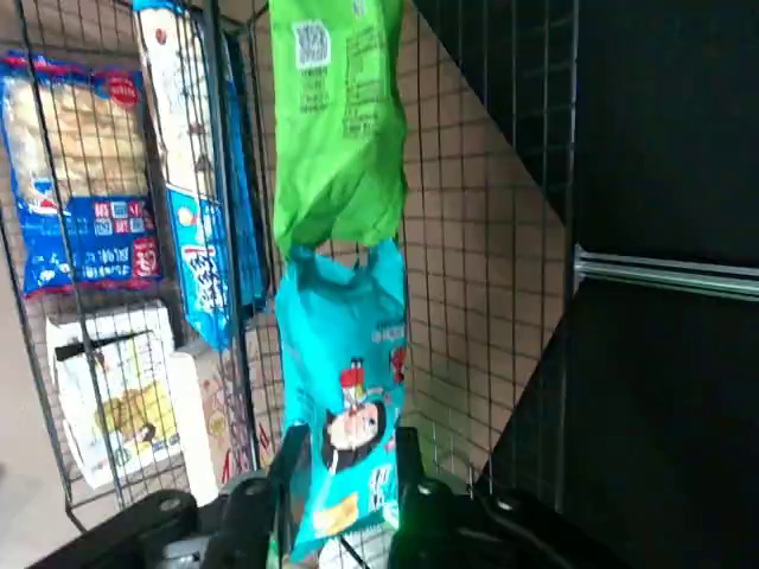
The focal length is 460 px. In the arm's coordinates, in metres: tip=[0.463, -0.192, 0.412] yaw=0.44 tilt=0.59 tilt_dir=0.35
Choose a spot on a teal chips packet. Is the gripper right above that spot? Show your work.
Teal chips packet: pixel (344, 391)
Going straight down, the gripper lands at: (333, 429)
Gap right in the picture ~ 0.004 m
Gap up in the picture ~ 0.014 m
Picture right, in the arm's axes = (cos(yaw), sin(yaw)) = (cos(0.44), sin(0.44)) = (0.905, 0.426)
Picture up, in the arm's axes = (-sin(yaw), cos(yaw)) = (-0.426, 0.905)
Move = gap right * picture right + gap up * picture up = 0.004 * (0.905, 0.426) + 0.014 * (-0.426, 0.905) = (-0.002, 0.014) m
Goal = tip + move = (0.463, -0.192) + (-0.002, 0.014) = (0.461, -0.178) m
Distance to move = sqrt((-0.002)**2 + 0.014**2) = 0.014 m
Lined up (within 0.02 m)? 0.014 < 0.02, so yes
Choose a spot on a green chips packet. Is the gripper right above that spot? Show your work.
Green chips packet: pixel (339, 119)
Going straight down, the gripper lands at: (333, 429)
Gap right in the picture ~ 0.009 m
Gap up in the picture ~ 0.111 m
Picture right, in the arm's axes = (cos(yaw), sin(yaw)) = (cos(0.44), sin(0.44)) = (0.905, 0.426)
Picture up, in the arm's axes = (-sin(yaw), cos(yaw)) = (-0.426, 0.905)
Move = gap right * picture right + gap up * picture up = 0.009 * (0.905, 0.426) + 0.111 * (-0.426, 0.905) = (-0.039, 0.104) m
Goal = tip + move = (0.463, -0.192) + (-0.039, 0.104) = (0.424, -0.088) m
Distance to move = sqrt((-0.039)**2 + 0.104**2) = 0.111 m
Lined up (within 0.02 m)? 0.111 >= 0.02, so no
